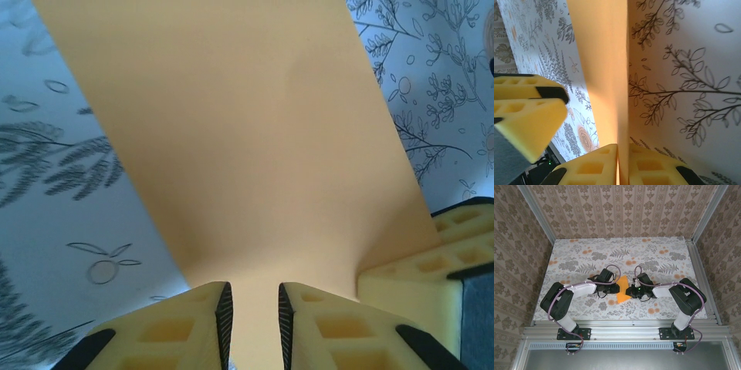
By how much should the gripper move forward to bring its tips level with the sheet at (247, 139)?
4.2 centimeters

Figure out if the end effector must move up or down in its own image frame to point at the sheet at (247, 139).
up

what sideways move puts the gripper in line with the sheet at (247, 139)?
left 0.3 centimeters

